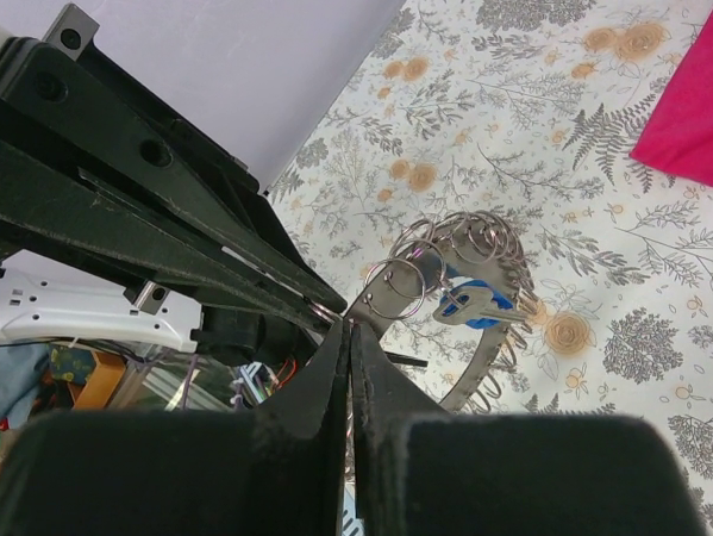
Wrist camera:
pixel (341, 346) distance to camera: 11.8 cm
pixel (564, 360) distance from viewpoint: 42.0 cm
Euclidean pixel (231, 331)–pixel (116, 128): 38.1 cm
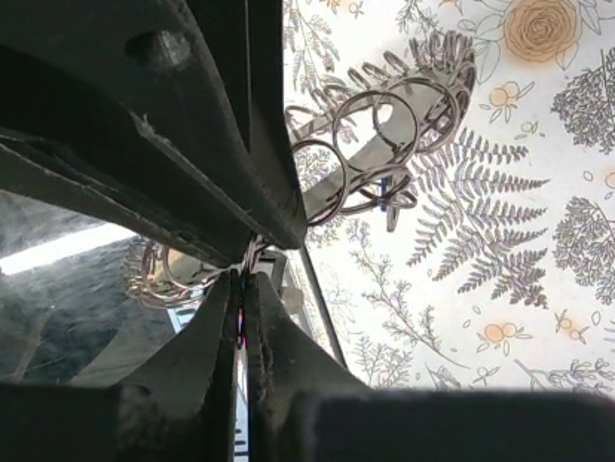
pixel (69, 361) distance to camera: 53.1 cm
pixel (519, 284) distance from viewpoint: 39.0 cm
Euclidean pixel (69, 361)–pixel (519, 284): 39.6 cm
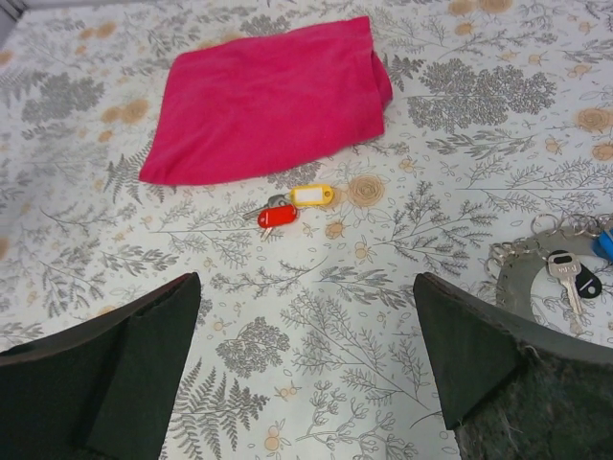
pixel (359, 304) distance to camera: 36.1 cm
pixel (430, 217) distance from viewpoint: 37.8 cm
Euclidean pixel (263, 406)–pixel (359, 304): 13.0 cm
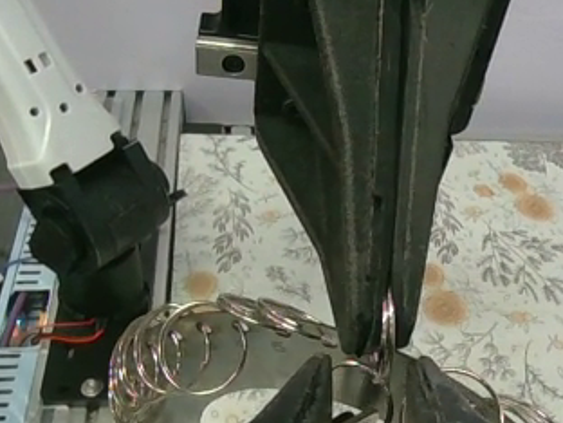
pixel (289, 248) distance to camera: 64.7 cm
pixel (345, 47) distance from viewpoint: 13.9 cm
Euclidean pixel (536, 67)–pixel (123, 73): 46.5 cm
